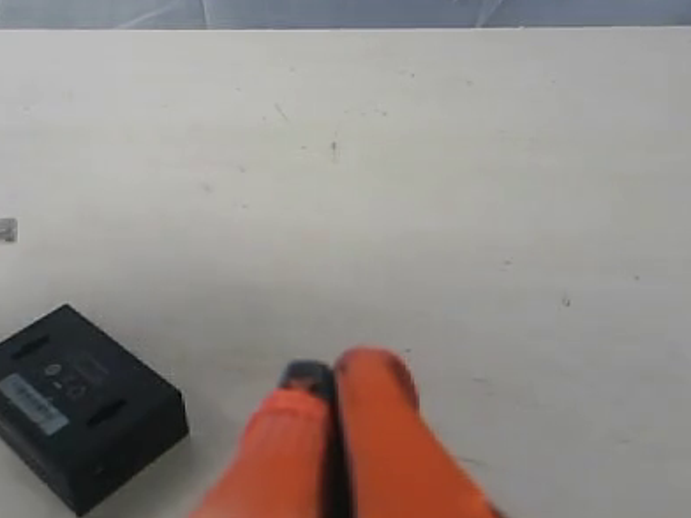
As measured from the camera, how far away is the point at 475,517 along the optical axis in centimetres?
8.0

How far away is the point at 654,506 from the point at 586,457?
0.097ft

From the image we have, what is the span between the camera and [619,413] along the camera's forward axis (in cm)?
36.0

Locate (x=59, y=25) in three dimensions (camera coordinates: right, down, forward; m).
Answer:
(-0.291, -0.237, 0.865)

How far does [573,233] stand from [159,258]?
21.7 centimetres

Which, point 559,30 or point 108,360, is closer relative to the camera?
point 108,360

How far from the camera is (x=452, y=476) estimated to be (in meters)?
0.088

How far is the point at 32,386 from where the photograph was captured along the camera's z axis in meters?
0.353

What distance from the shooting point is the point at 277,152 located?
53.5cm

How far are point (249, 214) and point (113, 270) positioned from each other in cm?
8.1

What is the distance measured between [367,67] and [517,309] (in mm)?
272

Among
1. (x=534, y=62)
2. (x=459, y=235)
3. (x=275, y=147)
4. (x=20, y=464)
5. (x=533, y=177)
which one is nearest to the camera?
(x=20, y=464)

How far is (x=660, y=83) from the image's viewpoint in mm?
576

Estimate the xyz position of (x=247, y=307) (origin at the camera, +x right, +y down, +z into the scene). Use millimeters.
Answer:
(-47, 23, 422)

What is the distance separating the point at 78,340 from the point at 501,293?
0.195 meters

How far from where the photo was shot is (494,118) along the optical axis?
55.3cm

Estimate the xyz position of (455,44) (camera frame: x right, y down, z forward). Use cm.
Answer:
(8.3, -16.1, 64.5)

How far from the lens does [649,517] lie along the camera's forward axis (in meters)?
0.323

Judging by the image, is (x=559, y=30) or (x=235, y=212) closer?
(x=235, y=212)

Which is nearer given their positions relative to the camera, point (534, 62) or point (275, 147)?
point (275, 147)

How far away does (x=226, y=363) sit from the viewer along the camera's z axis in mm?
393

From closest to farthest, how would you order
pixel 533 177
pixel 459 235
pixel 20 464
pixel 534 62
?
pixel 20 464, pixel 459 235, pixel 533 177, pixel 534 62

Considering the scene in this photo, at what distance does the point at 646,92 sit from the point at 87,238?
1.196 ft
